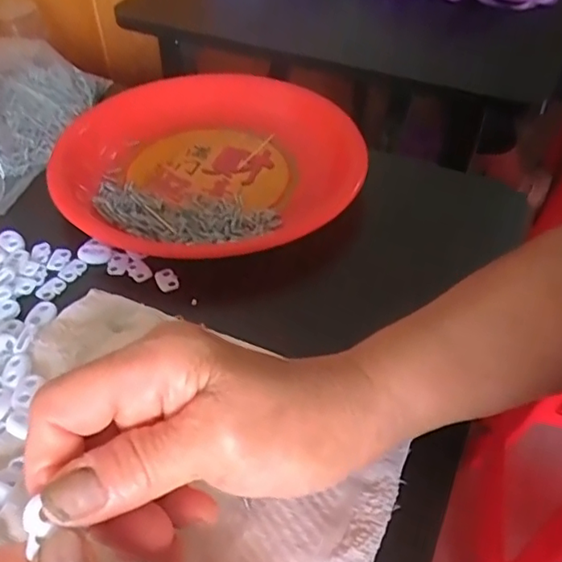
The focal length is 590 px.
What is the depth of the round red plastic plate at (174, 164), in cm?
43.9
